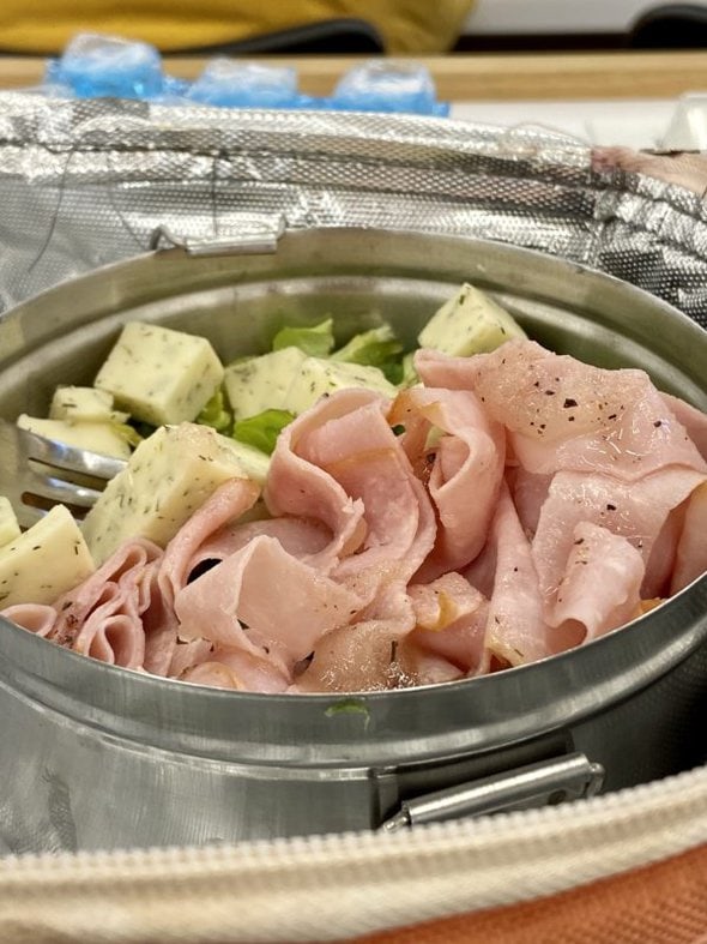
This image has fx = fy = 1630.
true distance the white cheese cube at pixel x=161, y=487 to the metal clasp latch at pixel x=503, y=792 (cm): 9
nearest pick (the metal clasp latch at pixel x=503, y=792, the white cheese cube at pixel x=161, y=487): metal clasp latch
